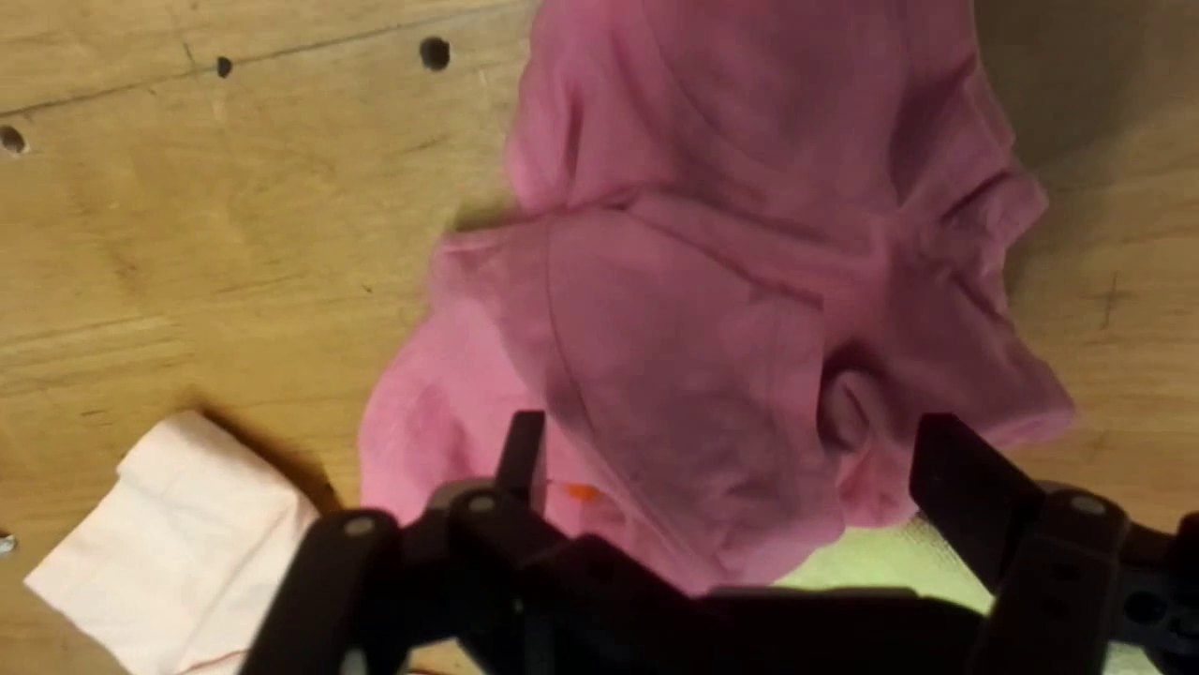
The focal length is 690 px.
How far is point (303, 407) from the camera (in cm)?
27.4
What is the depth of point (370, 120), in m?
0.22
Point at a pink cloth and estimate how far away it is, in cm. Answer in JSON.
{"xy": [731, 298], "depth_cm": 20.0}
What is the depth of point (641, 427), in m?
0.18
